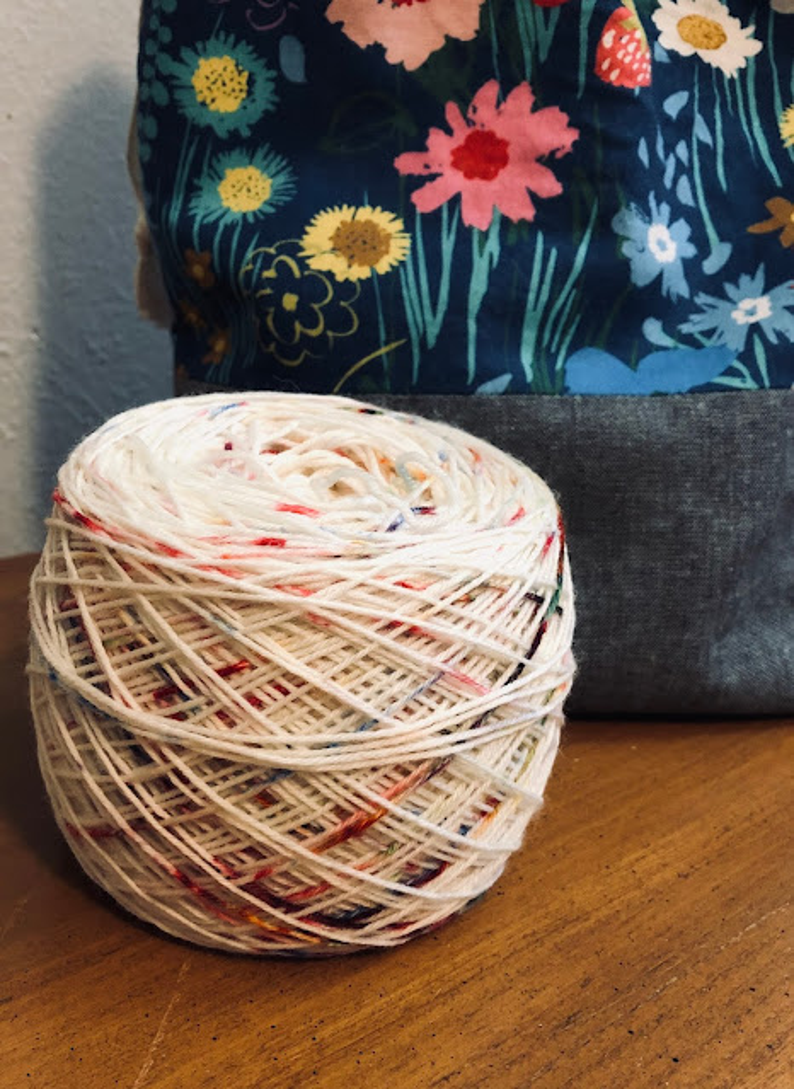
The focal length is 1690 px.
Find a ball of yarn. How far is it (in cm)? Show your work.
Pixel: (295, 665)
Endpoints: (280, 394), (316, 951)
Size in pixels = √((316 - 280)² + (951 - 394)²) = 558 px
Real size ≈ 10.8 cm
Depth = focal length × real size / size in pixels = 1690 × 10.8 / 558 = 32.7 cm
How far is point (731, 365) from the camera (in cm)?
41.1
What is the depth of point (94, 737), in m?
0.328
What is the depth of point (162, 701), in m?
0.321
